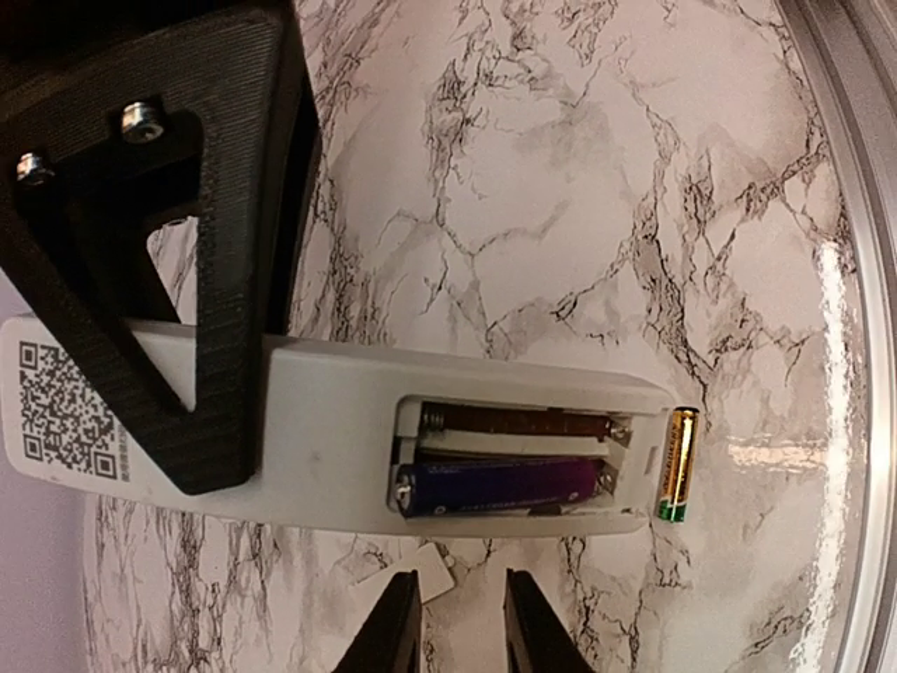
Suppose the dark battery at pixel (435, 490) and the golden battery at pixel (683, 421) switched positions. On which side of the dark battery at pixel (435, 490) would the golden battery at pixel (683, 421) then be, left or right?
Left

If the arm picks up objects in order from the left of the image to the right, which does it grab first, the golden battery at pixel (683, 421) or the dark battery at pixel (435, 490)?
The dark battery

First claim: the dark battery at pixel (435, 490) is closer to the camera than the golden battery at pixel (683, 421). Second claim: the golden battery at pixel (683, 421) is closer to the camera than the dark battery at pixel (435, 490). Which should be rejected, the second claim or the first claim?
The second claim

